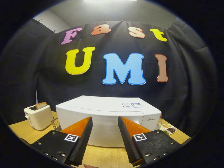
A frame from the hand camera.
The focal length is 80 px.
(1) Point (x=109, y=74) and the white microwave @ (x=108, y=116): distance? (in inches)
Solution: 17.3 inches.
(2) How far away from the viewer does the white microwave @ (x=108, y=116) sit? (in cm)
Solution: 20.9 centimeters.
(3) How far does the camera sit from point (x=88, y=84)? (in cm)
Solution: 61.2 centimeters.
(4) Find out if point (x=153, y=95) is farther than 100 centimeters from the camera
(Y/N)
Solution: N.
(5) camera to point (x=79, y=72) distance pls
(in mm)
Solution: 615 millimeters.
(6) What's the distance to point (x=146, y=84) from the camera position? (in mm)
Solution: 581 millimeters.
